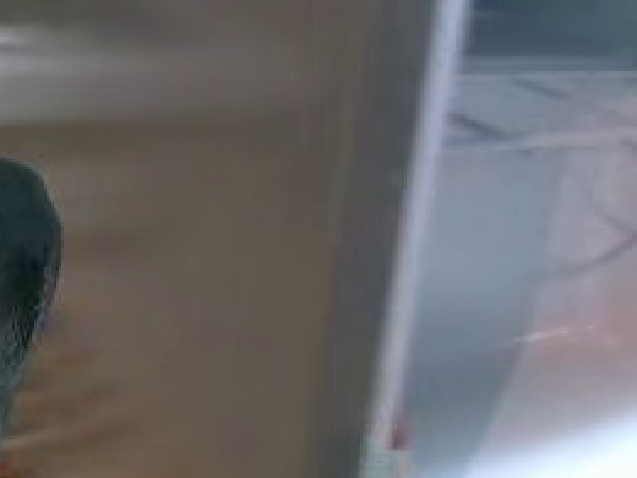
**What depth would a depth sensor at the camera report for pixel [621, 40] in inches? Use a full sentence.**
From the lens, pixel [621, 40] is about 23.9 in away.

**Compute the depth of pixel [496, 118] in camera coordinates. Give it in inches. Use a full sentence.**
Judging by eye, pixel [496, 118] is 17.0 in from the camera.

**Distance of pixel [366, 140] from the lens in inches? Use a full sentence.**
Along the camera's viewing axis, pixel [366, 140] is 9.6 in out.

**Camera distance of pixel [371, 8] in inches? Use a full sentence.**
Pixel [371, 8] is at a depth of 9.0 in.

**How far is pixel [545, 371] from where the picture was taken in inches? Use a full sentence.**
The distance from the camera to pixel [545, 371] is 22.3 in.

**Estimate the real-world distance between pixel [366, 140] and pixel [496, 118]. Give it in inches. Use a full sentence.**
The distance separating pixel [366, 140] and pixel [496, 118] is roughly 8.0 in.

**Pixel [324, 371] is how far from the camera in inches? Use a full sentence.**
From the lens, pixel [324, 371] is about 10.6 in away.

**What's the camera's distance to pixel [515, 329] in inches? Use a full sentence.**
In camera coordinates, pixel [515, 329] has a depth of 23.0 in.

